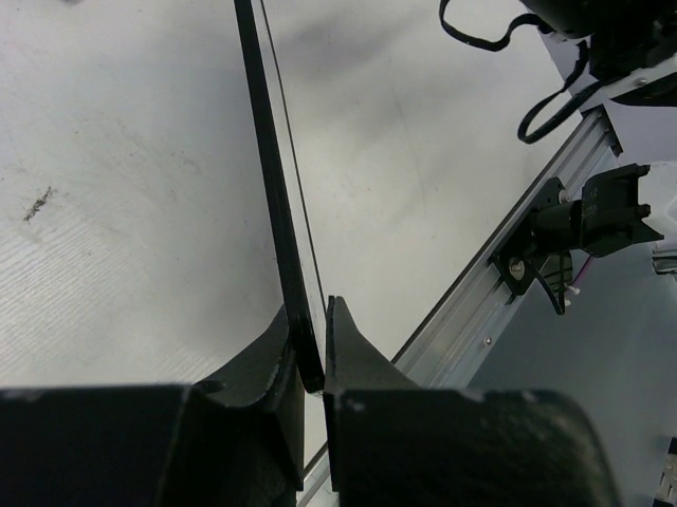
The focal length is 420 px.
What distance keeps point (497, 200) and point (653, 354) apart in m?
0.44

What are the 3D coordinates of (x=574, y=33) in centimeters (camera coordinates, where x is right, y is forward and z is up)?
(13.5, 23.3, 12.8)

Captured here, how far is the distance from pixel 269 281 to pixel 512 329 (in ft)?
1.09

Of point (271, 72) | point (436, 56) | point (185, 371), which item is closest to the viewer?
point (185, 371)

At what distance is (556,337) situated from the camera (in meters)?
0.57

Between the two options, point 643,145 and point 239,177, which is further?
point 643,145

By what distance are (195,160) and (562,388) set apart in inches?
21.34

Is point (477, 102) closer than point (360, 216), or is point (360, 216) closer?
point (360, 216)

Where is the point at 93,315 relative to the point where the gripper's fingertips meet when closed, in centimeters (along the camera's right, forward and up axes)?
(-16.6, 14.0, -2.3)

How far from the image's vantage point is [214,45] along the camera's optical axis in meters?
0.36

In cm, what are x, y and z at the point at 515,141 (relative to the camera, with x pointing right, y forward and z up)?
(24.9, 57.3, 16.3)

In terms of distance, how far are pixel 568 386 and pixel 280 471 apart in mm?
617

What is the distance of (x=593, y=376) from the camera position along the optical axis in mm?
602

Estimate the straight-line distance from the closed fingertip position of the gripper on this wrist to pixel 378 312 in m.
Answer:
0.28

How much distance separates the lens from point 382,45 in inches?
18.30

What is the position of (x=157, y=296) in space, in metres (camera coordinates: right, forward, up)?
(-0.135, 0.313, -0.029)

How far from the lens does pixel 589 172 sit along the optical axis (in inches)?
26.07

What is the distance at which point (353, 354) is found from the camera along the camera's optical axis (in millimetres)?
91

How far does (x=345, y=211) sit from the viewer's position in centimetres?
41.2

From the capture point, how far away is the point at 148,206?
0.32 m

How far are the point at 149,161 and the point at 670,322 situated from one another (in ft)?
2.92

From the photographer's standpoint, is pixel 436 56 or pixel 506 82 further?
pixel 506 82

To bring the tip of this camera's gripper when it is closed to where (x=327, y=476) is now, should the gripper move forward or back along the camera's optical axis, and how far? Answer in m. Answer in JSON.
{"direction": "back", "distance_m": 0.092}

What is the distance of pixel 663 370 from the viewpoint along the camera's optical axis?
71.6 cm

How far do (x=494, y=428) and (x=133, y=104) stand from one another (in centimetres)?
36.1

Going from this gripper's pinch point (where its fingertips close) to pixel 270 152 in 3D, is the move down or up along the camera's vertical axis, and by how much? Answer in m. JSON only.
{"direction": "up", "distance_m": 0.048}

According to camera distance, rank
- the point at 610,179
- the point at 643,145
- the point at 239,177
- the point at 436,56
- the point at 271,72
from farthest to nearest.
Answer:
the point at 643,145, the point at 436,56, the point at 610,179, the point at 271,72, the point at 239,177
